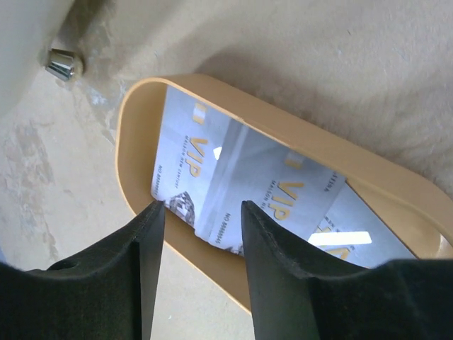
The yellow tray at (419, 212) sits 3.4 inches from the gripper's fingertips.
